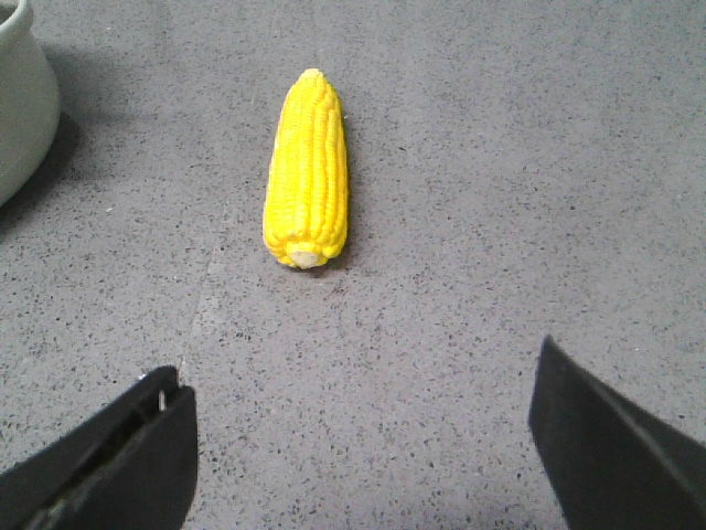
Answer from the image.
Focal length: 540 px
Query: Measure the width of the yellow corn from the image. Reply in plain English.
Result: 1.9 in
